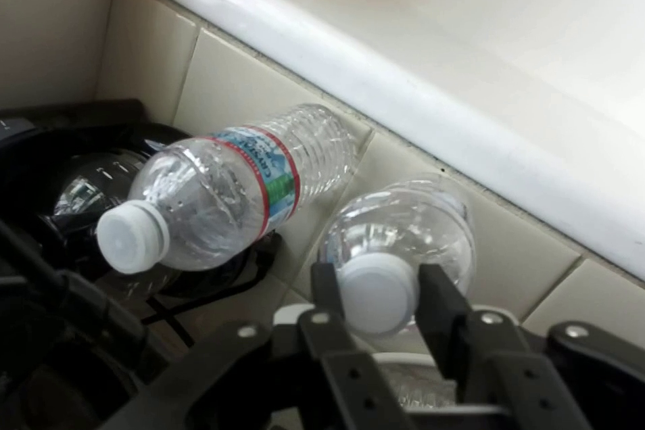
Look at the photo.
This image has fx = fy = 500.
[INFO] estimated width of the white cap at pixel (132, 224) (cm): 3.1
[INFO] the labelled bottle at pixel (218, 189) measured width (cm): 5.7
